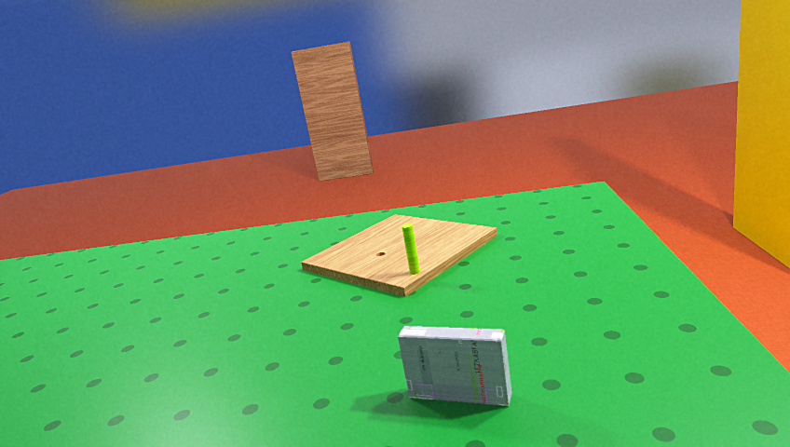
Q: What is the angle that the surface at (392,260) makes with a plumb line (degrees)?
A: 90
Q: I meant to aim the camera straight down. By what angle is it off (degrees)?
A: 71
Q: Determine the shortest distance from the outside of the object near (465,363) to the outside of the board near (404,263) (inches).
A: 5.6
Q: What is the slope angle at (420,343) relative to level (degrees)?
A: 90
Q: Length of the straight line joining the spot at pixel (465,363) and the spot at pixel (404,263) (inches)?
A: 9.1
